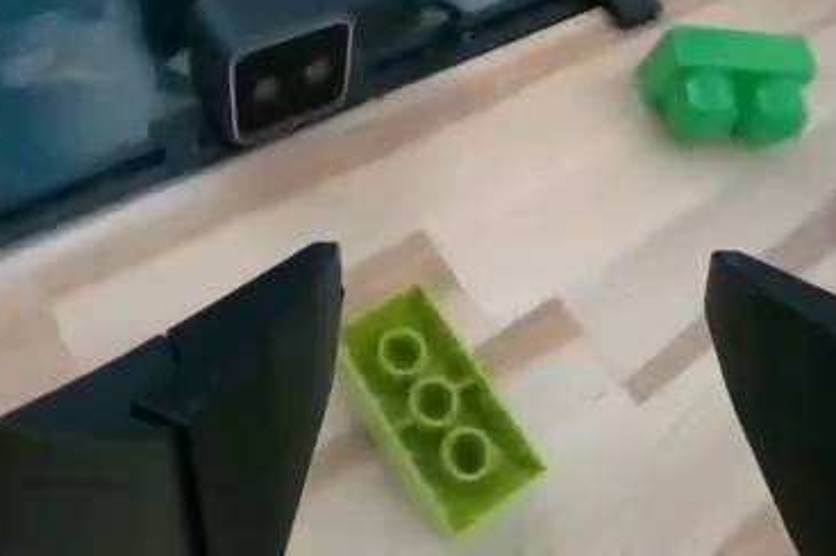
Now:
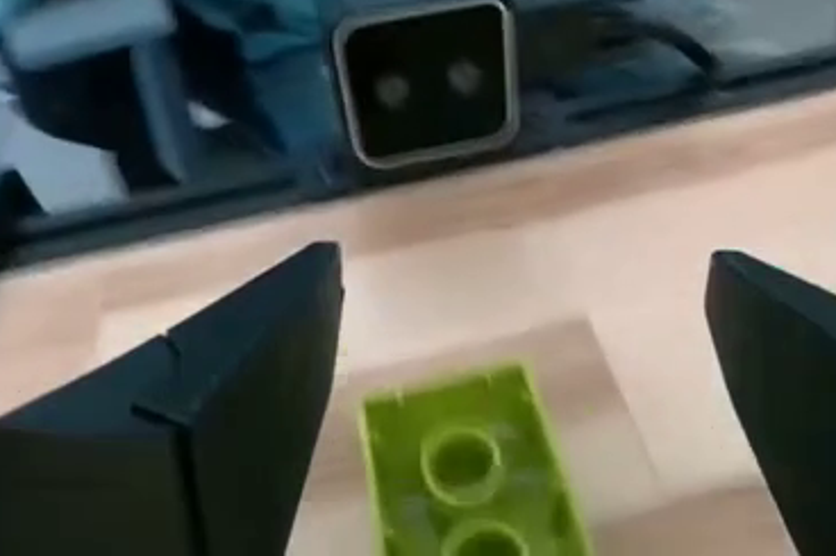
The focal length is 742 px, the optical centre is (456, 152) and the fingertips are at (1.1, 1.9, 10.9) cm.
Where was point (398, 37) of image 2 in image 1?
[274, 53]
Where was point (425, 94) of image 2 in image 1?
[288, 86]
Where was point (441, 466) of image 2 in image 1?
[390, 357]
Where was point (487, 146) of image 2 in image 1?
[326, 110]
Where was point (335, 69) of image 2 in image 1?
[223, 81]
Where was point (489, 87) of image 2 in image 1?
[333, 72]
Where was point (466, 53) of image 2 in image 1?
[320, 54]
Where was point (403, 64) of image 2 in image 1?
[275, 70]
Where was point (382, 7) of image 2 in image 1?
[261, 34]
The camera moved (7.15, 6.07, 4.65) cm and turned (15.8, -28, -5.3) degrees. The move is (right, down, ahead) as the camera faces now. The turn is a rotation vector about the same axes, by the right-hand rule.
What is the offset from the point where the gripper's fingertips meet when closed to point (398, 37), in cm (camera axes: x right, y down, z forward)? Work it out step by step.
In image 1: (274, 53)
Lens distortion: small
Without the rotation = (274, 53) rotated by (-15.8, 28, 5.3) degrees = (646, 264)
Parallax in x = 646 - 398 = 248 px
Pixels from centre = 646 - 456 = 190 px
Depth = (focal length · move right - pixels from centre · move ahead) / parallax = (742 · 7.15 - 190 · 4.65) / 248 = (5305.3 - 883.5) / 248 = 4421.8 / 248 = 17.8 cm
Right of the camera = (x - centre x) · depth / focal length = (398 - 456) · 17.8 / 742 = -1.4 cm
Down from the camera = (y - centre y) · depth / focal length = (37 - 152) · 17.8 / 742 = -2.8 cm
Offset = (right, down, depth) - fingertips = (-1.4, -2.8, 17.8) - (1.1, 1.9, 10.9) = (-2.5, -4.7, 6.9) cm
Would the fingertips close on that exact spot? no
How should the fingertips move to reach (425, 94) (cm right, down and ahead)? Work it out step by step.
In image 1: (288, 86)
Lens distortion: small
Without the rotation = (288, 86) rotated by (-15.8, 28, 5.3) degrees = (657, 299)
Parallax in x = 657 - 425 = 232 px
Pixels from centre = 657 - 456 = 201 px
Depth = (focal length · move right - pixels from centre · move ahead) / parallax = (742 · 7.15 - 201 · 4.65) / 232 = (5305.3 - 934.65) / 232 = 4370.65 / 232 = 18.8 cm
Right of the camera = (x - centre x) · depth / focal length = (425 - 456) · 18.8 / 742 = -0.8 cm
Down from the camera = (y - centre y) · depth / focal length = (94 - 152) · 18.8 / 742 = -1.5 cm
Offset = (right, down, depth) - fingertips = (-0.8, -1.5, 18.8) - (1.1, 1.9, 10.9) = (-1.9, -3.4, 7.9) cm
Would the fingertips close on that exact spot? no
